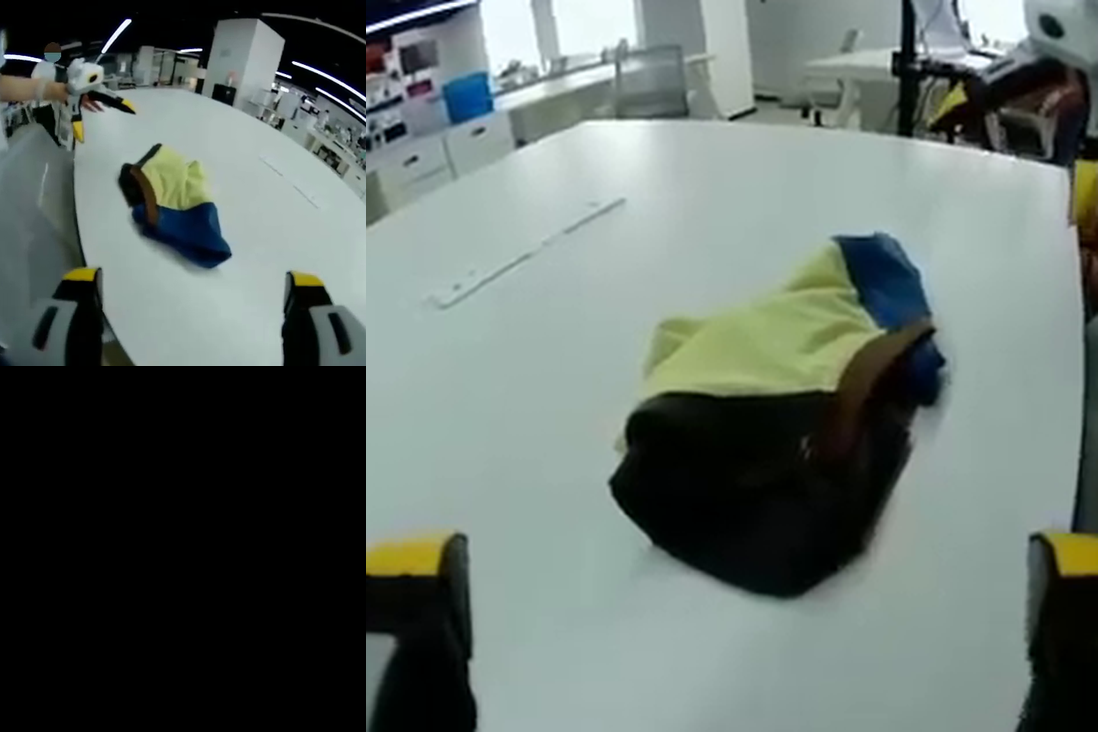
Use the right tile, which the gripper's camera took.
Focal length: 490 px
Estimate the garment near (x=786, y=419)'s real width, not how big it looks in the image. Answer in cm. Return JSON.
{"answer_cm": 17.1}
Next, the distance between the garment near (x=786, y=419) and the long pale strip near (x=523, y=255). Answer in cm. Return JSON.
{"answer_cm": 43.9}
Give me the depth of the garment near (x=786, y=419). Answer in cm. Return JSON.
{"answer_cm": 23.3}
